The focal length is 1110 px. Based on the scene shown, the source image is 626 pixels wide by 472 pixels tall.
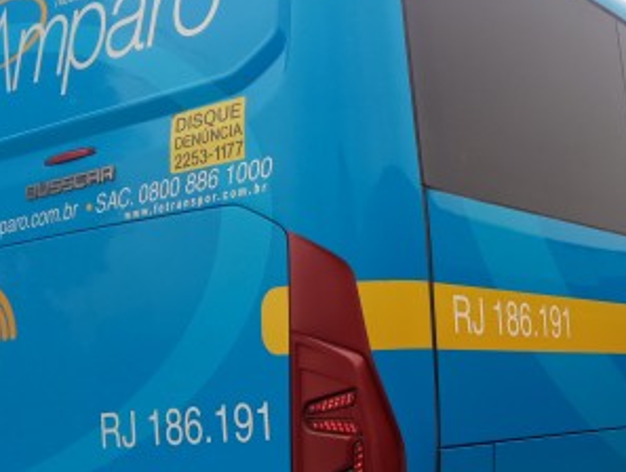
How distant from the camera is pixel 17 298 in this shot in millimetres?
4298

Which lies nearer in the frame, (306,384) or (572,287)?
(306,384)

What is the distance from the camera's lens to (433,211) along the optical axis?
3.51 m

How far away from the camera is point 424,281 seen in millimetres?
3410

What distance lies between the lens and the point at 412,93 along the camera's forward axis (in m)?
3.58

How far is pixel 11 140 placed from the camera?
4447 mm

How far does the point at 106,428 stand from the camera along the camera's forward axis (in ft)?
12.8

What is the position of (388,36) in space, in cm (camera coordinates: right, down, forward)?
(24, -64, 357)

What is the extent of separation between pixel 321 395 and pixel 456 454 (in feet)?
1.57

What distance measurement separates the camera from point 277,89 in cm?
354

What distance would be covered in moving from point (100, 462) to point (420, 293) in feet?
4.35

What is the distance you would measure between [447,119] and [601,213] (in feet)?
3.55

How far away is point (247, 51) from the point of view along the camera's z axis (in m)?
3.66

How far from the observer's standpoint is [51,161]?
13.9ft

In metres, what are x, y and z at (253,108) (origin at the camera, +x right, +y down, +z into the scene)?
(-0.18, -0.41, 3.60)

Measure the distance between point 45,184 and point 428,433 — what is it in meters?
1.81

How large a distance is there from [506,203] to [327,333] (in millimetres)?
936

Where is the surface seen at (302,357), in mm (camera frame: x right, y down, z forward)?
(-30, 364, 3345)

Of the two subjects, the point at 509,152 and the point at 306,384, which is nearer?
the point at 306,384

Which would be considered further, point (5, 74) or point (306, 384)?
point (5, 74)

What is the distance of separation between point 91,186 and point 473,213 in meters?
1.38
